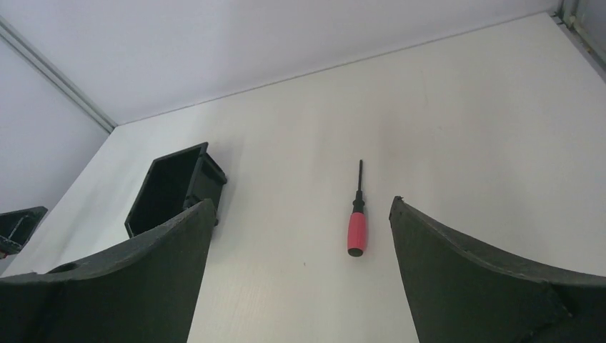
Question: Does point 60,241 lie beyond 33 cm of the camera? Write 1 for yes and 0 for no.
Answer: 1

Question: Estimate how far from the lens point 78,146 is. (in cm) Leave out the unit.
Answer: 86.9

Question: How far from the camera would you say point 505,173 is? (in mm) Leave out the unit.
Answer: 361

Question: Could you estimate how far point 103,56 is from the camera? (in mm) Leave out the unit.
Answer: 771

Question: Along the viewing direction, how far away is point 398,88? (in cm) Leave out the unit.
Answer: 52.8

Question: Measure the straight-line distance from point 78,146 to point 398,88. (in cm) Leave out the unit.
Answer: 87.7

